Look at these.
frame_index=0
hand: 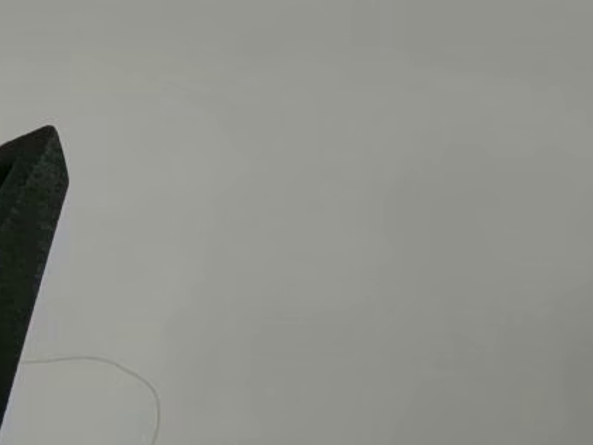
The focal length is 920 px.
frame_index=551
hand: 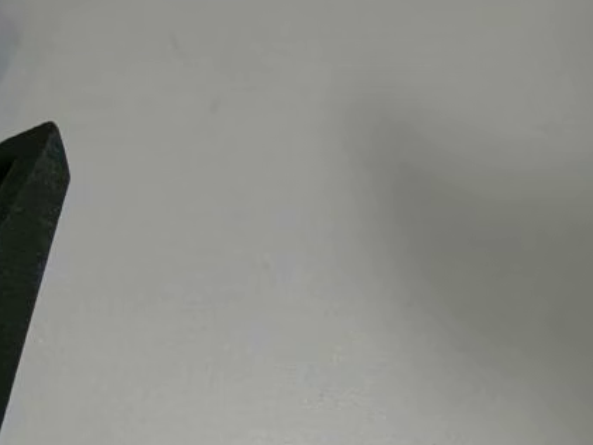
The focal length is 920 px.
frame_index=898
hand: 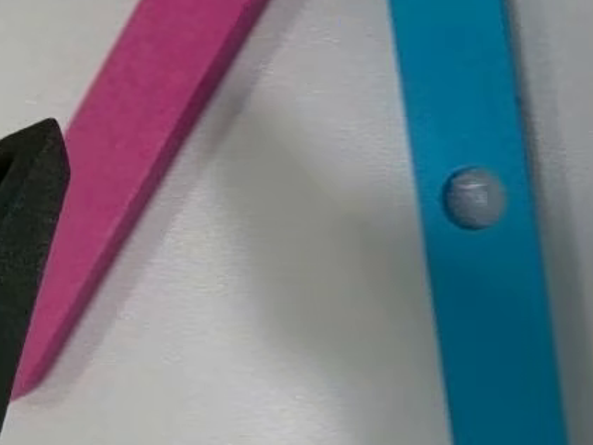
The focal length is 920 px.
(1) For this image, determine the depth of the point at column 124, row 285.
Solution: 16.8 centimeters
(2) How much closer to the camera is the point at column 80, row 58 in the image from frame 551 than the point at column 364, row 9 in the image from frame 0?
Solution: 12.3 centimeters
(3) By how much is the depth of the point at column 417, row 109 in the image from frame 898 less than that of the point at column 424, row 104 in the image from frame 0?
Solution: 20.4 centimeters
